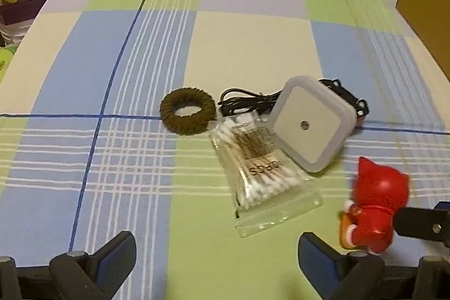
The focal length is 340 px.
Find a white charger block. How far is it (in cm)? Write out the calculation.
Pixel: (310, 120)
Edges: (277, 100), (341, 146)
Apparent size = √((341 − 277)² + (146 − 100)²) = 79 px
Real size ≈ 6.5 cm
Distance from the camera = focal length × real size ÷ apparent size = 340 × 6.5 ÷ 79 = 28.0 cm
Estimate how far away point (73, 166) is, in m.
0.268
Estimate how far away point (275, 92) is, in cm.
33.1
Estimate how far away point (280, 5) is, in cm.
42.0
